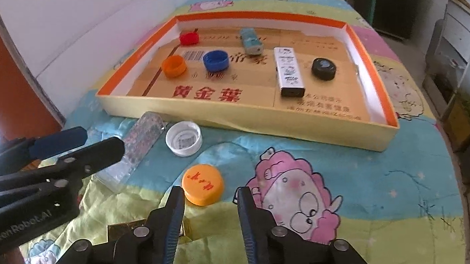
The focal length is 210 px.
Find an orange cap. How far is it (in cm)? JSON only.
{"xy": [203, 184], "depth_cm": 14.2}
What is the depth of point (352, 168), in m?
0.137
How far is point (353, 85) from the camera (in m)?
0.190
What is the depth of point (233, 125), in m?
0.174
